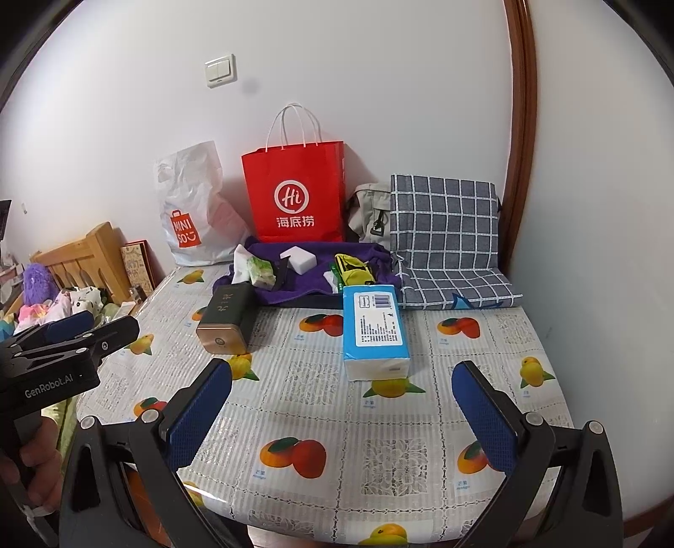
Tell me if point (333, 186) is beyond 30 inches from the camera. no
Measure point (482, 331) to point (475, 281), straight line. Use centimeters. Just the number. 13.4
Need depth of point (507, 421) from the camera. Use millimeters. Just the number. 63
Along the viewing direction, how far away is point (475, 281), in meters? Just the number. 0.510
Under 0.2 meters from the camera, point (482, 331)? no
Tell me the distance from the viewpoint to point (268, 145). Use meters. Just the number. 0.603
